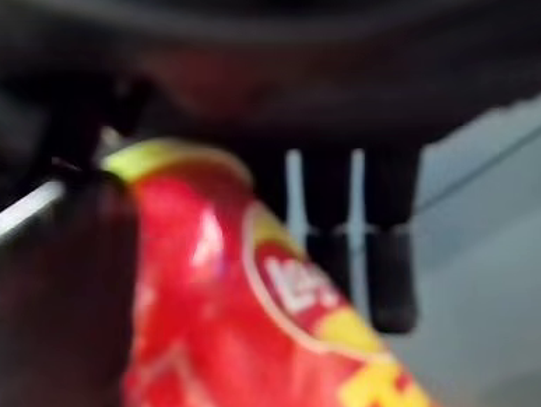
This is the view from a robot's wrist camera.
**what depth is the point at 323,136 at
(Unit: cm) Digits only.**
7.6

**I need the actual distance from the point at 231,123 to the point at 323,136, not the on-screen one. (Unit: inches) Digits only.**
0.7

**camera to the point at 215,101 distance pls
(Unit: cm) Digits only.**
6.7

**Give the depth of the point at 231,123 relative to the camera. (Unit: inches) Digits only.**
2.9

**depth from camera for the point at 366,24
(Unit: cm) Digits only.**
5.1

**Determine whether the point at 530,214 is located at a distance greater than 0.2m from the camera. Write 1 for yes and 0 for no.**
1

